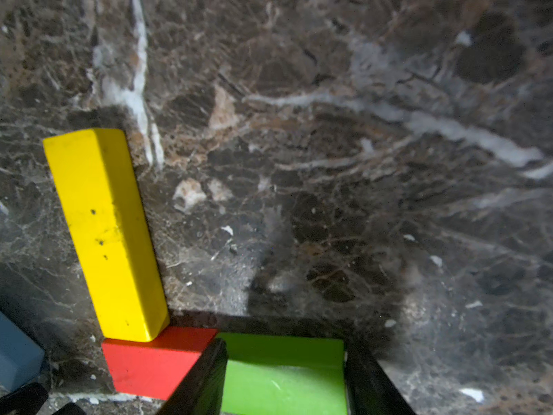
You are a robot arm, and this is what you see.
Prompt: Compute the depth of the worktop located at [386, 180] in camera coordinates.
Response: 79 millimetres

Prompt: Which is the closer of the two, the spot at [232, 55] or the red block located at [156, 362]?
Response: The spot at [232, 55]

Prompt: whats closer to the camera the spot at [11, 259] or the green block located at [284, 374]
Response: The green block located at [284, 374]

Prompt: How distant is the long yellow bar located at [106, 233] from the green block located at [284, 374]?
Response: 92 millimetres

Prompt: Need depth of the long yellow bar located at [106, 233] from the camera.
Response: 102 millimetres

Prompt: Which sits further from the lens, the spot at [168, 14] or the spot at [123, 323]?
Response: The spot at [123, 323]

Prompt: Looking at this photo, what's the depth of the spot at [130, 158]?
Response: 106 millimetres

